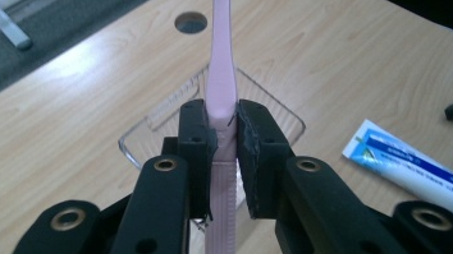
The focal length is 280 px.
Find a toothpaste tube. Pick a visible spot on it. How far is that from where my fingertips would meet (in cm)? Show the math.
Where the fingertips would meet: at (228, 132), depth ≈ 11.2 cm
Toothpaste tube: at (374, 149), depth ≈ 29.8 cm
Ahead = object depth - fingertip depth = 29.8 - 11.2 = 18.6 cm
Right of the fingertips ≈ 17.4 cm
Down from the fingertips ≈ 2.2 cm
Straight-line distance = √(ahead² + right² + down²) = √(18.6² + 17.4² + 2.2²) = 25.6 cm
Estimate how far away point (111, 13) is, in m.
1.307
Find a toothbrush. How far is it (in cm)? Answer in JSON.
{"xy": [220, 91], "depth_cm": 9.9}
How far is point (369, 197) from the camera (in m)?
0.287
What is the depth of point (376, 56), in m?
0.378
